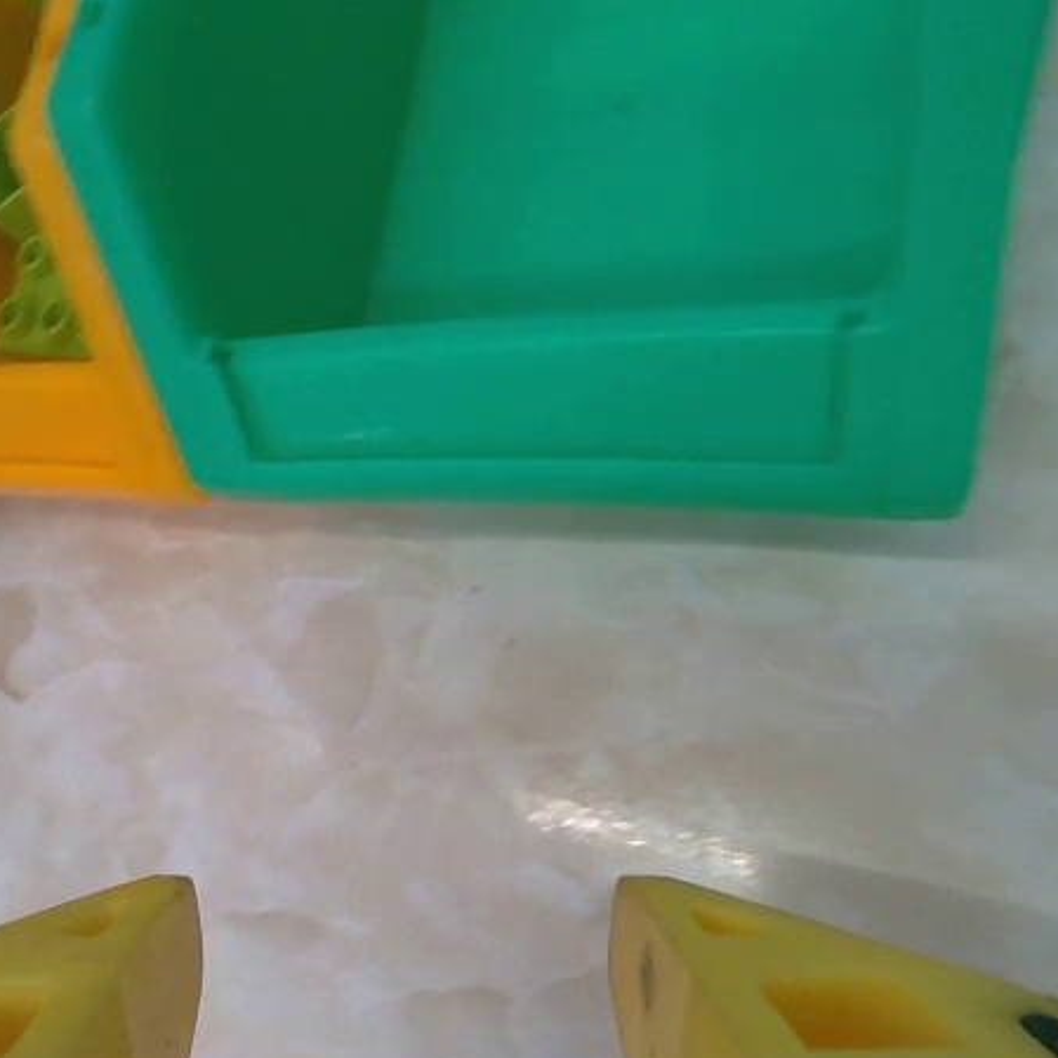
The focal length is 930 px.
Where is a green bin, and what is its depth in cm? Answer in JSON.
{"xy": [590, 399], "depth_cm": 12.8}
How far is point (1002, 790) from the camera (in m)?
0.126
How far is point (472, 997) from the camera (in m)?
0.153
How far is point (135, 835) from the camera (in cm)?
19.4
